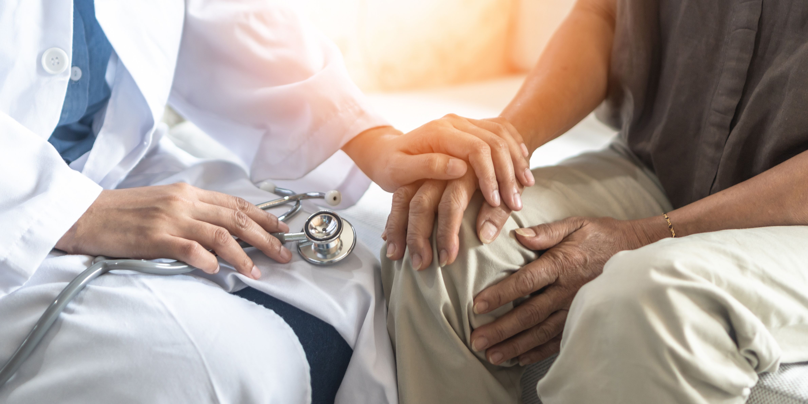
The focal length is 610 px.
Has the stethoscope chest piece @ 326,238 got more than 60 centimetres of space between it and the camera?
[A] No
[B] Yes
[A] No
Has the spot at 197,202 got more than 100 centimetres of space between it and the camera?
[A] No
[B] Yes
[A] No
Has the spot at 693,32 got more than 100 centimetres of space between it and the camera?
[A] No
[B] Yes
[A] No
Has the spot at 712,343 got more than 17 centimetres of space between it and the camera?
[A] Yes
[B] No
[A] Yes
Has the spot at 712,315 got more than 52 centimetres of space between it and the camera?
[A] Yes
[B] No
[B] No
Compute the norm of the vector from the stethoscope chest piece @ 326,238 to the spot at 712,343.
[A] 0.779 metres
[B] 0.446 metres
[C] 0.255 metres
[C] 0.255 metres
